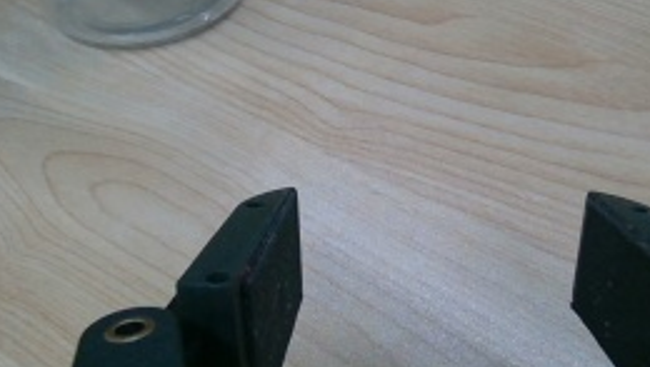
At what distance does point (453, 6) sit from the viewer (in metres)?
0.206

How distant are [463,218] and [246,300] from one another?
86 millimetres

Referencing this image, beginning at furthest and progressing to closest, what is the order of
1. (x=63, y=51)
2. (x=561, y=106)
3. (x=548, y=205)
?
(x=63, y=51)
(x=561, y=106)
(x=548, y=205)

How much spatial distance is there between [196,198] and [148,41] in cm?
7.7

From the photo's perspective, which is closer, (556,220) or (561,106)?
(556,220)

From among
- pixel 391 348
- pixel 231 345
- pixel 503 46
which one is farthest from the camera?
pixel 503 46

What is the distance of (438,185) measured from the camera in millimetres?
151

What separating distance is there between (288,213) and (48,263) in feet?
0.280

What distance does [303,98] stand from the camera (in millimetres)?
180

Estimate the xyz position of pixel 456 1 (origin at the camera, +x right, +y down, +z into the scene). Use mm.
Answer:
(51, -70, 208)

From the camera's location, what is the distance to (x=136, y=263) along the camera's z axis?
145mm

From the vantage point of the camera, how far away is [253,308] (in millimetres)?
73

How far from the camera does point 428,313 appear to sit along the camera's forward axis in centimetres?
12.6

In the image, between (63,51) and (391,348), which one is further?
(63,51)

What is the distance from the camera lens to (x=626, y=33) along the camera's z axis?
18.7 centimetres

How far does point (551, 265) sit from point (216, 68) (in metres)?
0.128

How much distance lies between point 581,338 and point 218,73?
5.54 inches

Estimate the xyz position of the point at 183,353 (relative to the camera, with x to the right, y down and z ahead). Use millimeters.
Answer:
(-17, 20, 66)

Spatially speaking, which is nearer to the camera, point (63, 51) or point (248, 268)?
point (248, 268)

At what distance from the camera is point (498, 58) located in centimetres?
18.4

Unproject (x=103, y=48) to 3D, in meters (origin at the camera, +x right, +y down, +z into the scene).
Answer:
(-0.078, -0.048, 0.208)

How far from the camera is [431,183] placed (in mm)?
152
